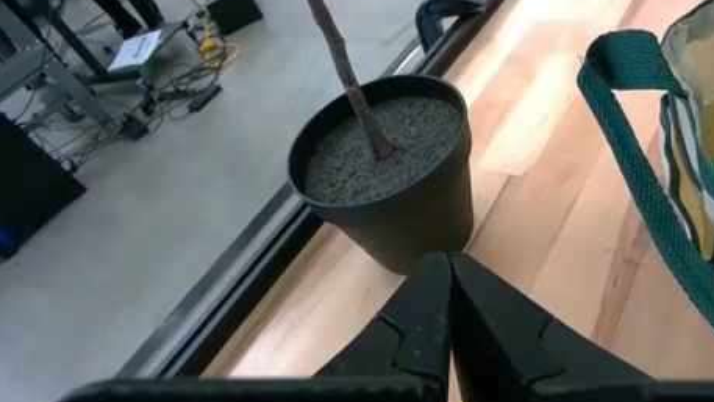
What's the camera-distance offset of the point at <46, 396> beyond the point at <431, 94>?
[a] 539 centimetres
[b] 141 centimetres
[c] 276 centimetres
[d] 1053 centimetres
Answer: [b]
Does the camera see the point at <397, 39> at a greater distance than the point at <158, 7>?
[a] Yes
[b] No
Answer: [b]
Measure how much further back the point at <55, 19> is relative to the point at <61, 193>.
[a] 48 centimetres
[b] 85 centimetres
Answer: [a]
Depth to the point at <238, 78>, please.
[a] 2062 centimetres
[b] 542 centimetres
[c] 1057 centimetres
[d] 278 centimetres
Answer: [d]
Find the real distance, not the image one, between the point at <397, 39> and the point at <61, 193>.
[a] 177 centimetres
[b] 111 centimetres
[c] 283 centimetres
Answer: [a]
